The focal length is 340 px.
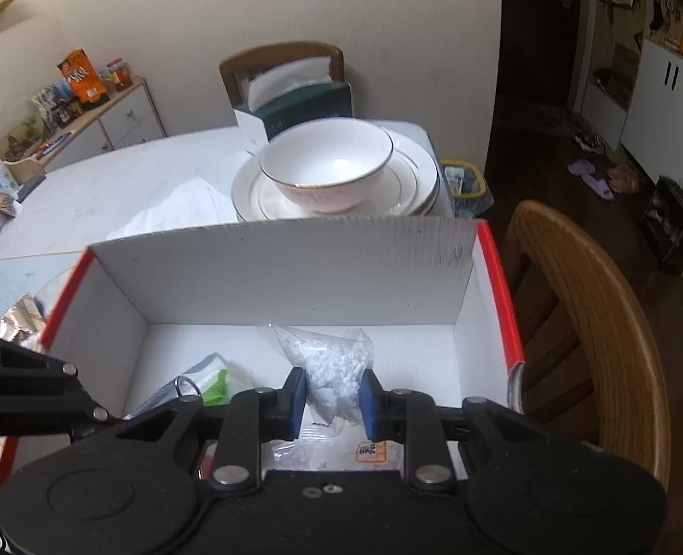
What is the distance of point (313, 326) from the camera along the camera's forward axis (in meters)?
0.266

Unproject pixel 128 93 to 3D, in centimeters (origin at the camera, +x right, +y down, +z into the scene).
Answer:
(-76.9, -68.9, 94.2)

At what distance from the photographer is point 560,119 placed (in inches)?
79.45

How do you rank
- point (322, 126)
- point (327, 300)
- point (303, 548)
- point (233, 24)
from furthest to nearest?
point (233, 24)
point (322, 126)
point (327, 300)
point (303, 548)

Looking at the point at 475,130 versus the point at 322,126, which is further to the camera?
the point at 475,130

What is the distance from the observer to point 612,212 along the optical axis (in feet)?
4.515

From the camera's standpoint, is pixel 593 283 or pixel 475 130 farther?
pixel 475 130

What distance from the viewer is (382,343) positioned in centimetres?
25.1

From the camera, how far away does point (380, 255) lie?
204 mm

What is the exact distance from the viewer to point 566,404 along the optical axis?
0.944ft

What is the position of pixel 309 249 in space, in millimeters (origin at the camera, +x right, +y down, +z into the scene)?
(-19, -17, 204)

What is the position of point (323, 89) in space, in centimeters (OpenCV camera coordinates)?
(-2.2, -25.4, 41.2)

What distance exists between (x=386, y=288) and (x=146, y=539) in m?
0.205

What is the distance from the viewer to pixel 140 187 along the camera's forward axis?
45.5 cm

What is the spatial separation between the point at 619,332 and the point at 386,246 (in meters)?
0.216

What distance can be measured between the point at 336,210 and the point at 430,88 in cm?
97.0

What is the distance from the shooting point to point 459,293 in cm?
22.3

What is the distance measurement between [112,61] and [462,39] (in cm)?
128.0

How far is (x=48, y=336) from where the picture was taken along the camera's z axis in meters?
0.159

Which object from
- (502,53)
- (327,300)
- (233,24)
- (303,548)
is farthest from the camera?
(502,53)

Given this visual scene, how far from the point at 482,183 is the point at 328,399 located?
1.195m

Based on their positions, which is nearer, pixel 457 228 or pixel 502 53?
pixel 457 228

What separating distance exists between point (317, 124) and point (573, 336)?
1.086 ft
